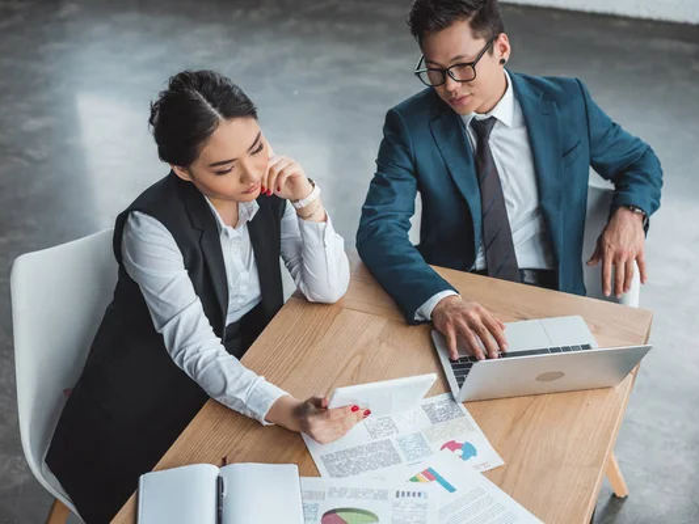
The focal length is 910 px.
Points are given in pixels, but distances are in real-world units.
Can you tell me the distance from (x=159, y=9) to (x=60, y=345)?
416 cm

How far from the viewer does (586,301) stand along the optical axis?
1977 millimetres

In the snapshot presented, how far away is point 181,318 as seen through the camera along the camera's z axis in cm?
183

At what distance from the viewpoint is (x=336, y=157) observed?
430 cm

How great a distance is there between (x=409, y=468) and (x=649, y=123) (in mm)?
3357

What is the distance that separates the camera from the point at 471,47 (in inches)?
82.8

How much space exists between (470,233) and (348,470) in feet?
3.04

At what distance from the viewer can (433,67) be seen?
2.14 meters

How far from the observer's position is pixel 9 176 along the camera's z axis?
4208 mm

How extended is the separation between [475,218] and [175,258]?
0.79 m

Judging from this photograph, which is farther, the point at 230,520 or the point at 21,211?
the point at 21,211

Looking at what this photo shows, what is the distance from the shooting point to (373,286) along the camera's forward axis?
2.06 meters

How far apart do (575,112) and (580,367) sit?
849 mm

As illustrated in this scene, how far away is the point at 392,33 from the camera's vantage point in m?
5.45

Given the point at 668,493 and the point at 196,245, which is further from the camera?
the point at 668,493

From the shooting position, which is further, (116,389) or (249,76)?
(249,76)

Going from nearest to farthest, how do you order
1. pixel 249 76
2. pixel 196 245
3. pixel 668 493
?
pixel 196 245, pixel 668 493, pixel 249 76

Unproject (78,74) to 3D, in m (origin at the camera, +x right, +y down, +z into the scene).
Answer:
(-1.51, -1.05, 5.06)

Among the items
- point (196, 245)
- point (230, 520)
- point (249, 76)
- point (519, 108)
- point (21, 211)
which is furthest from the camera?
point (249, 76)

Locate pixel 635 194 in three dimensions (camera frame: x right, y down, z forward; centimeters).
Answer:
(69, -16, 221)

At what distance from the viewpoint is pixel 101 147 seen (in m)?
4.43

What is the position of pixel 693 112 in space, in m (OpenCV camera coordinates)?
(1.71, -0.75, 4.55)

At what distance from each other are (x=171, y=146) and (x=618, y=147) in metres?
1.17
